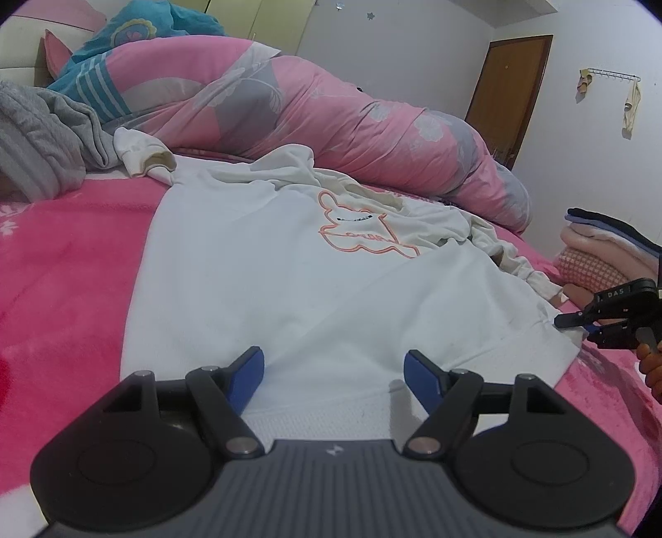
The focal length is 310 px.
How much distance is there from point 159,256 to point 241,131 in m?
0.440

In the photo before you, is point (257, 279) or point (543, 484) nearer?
point (543, 484)

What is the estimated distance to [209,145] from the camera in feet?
1.749

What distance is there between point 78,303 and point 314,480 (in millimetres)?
165

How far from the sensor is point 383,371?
16.5cm

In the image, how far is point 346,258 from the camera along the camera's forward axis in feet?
0.935

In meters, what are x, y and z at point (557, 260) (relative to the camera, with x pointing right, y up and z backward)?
(0.515, 0.053, -0.571)

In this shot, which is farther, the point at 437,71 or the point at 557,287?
the point at 437,71

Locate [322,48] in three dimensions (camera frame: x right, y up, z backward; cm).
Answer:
(-8.8, 189.7, -196.3)

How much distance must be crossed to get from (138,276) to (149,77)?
51.1cm

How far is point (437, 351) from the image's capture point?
0.638ft

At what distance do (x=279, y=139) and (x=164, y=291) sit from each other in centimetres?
48.8

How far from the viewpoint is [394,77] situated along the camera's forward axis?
2175 millimetres

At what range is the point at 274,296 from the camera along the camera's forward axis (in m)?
0.194

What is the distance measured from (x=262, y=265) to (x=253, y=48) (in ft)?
1.841

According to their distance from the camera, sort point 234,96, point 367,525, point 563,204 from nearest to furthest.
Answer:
1. point 367,525
2. point 234,96
3. point 563,204

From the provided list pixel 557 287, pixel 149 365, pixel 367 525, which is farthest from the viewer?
pixel 557 287

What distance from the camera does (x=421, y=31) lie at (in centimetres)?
194.6

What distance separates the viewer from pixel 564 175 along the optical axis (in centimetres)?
140.9

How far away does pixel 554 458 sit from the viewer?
0.046 metres

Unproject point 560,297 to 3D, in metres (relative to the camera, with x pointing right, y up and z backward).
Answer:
(0.369, -0.023, -0.401)

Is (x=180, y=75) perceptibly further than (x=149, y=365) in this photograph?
Yes

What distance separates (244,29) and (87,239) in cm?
216.2
